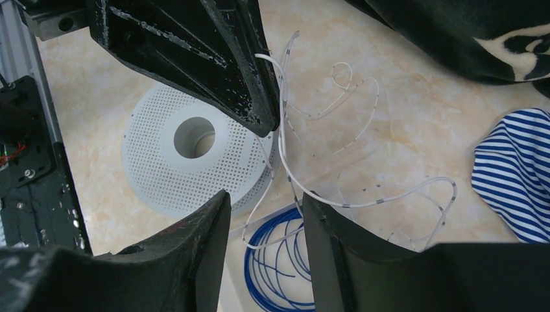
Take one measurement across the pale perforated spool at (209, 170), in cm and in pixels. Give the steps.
Actual size ≈ 19.6 cm
Edges: (126, 132), (262, 194)
Size in the image = √((262 − 126)² + (194 − 132)²) = 149 px
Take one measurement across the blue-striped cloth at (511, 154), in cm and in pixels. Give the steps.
Actual size ≈ 13.9 cm
Edges: (511, 113), (511, 228)
Size in the image = 228 − 113 = 115 px
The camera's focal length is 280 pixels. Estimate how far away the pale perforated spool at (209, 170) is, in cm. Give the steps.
Distance = focal length × actual size ÷ size in the image = 280 × 19.6 ÷ 149 = 36.8 cm
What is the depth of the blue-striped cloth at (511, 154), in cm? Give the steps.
Distance = focal length × actual size ÷ size in the image = 280 × 13.9 ÷ 115 = 33.8 cm
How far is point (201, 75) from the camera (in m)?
0.124
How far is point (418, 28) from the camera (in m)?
0.348
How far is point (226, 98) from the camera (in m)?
0.127
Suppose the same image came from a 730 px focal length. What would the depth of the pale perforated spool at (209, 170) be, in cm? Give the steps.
Distance = focal length × actual size ÷ size in the image = 730 × 19.6 ÷ 149 = 96.0 cm
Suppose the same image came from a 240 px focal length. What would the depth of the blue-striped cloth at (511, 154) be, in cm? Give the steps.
Distance = focal length × actual size ÷ size in the image = 240 × 13.9 ÷ 115 = 29.0 cm
